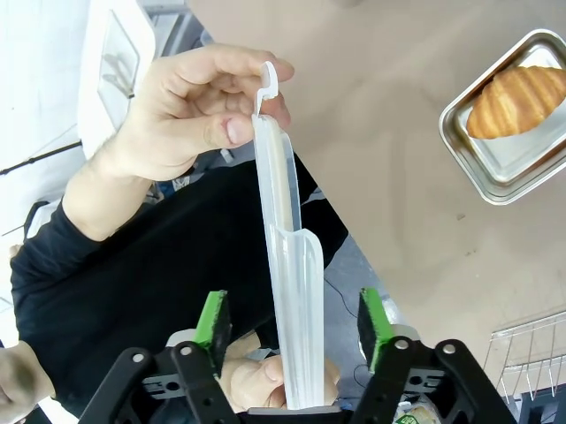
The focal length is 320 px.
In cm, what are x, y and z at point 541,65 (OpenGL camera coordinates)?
(28.8, 16.6, -24.2)

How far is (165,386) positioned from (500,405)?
0.10 metres

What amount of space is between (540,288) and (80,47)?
204.6 centimetres

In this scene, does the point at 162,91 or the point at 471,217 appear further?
the point at 471,217

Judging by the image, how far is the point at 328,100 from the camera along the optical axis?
1.498ft

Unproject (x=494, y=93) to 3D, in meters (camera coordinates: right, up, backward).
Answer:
(0.221, 0.127, -0.265)

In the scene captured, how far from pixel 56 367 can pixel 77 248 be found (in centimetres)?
20.3

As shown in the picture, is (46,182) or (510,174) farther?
(46,182)

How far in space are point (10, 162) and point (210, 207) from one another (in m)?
1.91

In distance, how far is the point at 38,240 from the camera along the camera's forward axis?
415 millimetres

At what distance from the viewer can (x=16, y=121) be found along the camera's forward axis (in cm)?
135.6

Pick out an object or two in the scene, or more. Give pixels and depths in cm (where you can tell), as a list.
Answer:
- uncovered container (495, 169): 33.1 cm
- lid (287, 230)

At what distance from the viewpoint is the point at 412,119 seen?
384mm

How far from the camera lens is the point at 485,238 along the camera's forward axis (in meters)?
0.37

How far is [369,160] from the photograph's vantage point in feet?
1.49

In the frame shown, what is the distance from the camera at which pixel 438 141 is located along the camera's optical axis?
37.2 cm

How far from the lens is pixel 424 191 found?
1.358 feet

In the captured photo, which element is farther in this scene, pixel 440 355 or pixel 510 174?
pixel 510 174
